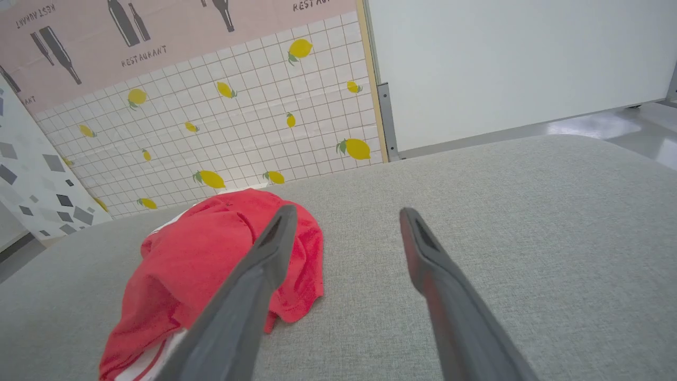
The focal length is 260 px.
### Estimate the distance between the camera and the spot at (x=170, y=159). Don't use digits.
One hundred two centimetres.

### what is distance of the garment @ (x=211, y=264) to the camera
Don't use digits.
Nineteen centimetres.

### For the spot at (x=559, y=27) and the spot at (x=586, y=311), how much farther from the camera is the first? Don't use digits.
Seventy-two centimetres.

### Please report the distance between the lens and the spot at (x=217, y=233). Don't use digits.
Twenty-one centimetres.

### distance from camera to the spot at (x=135, y=131)? Don't use digits.
Ninety-six centimetres.

### Give me the range from the camera to the spot at (x=433, y=196). Don't use digits.
Thirty-two centimetres.

### Can you tell how far the spot at (x=614, y=17) is from the camera? Don't use digits.
Eighty-six centimetres.

